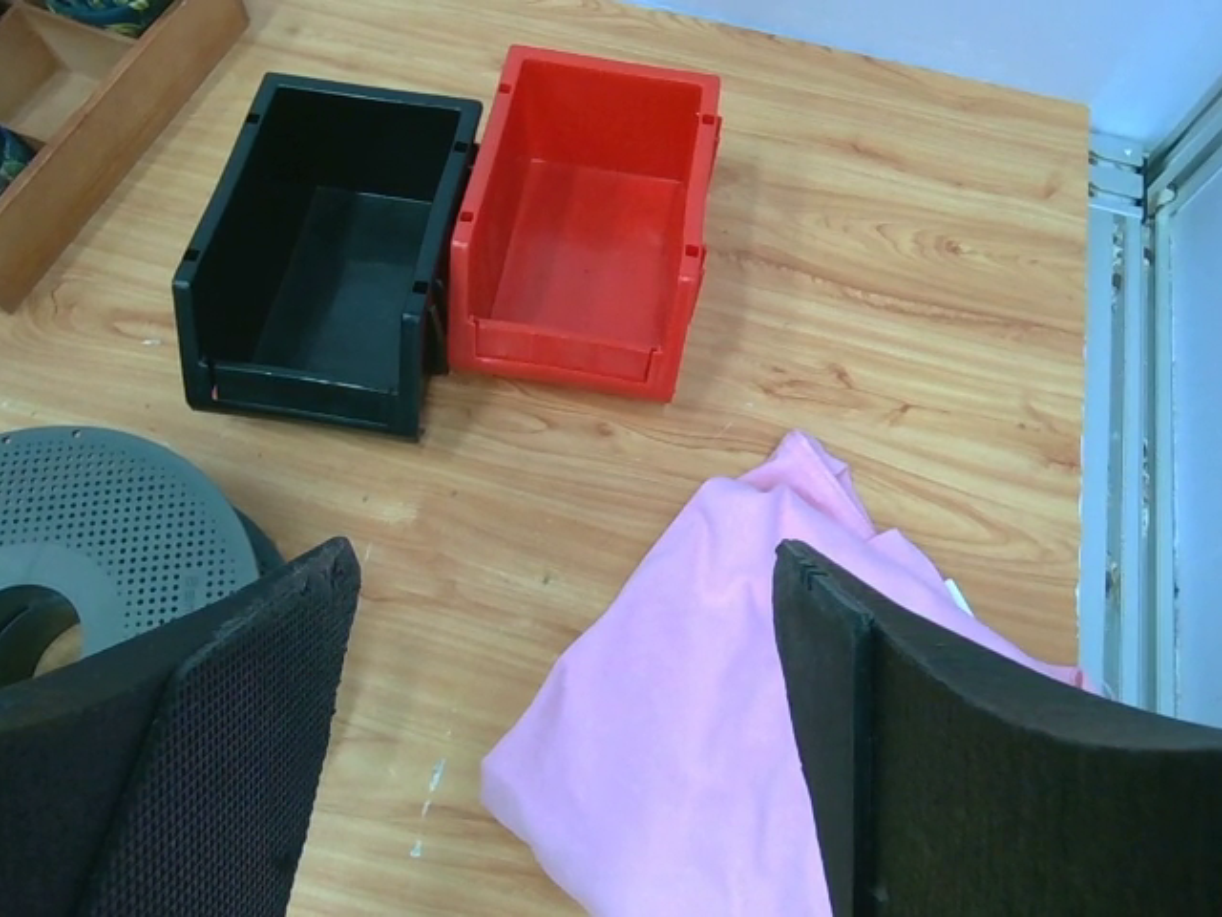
Give the 3D distance separating the wooden compartment box at <126, 81> and the big grey perforated plastic spool at <69, 511>. Roughly is fine. Use a full sentence.
The distance of the wooden compartment box at <126, 81> from the big grey perforated plastic spool at <69, 511> is about 285 mm.
Please, the length of the black plastic bin at <312, 304>? Roughly is fine. Use a full sentence.
At full length, the black plastic bin at <312, 304> measures close to 180 mm.
Before the grasp: does the black plastic bin at <312, 304> fit within a 250 mm grip aperture? (Y/N)
Y.
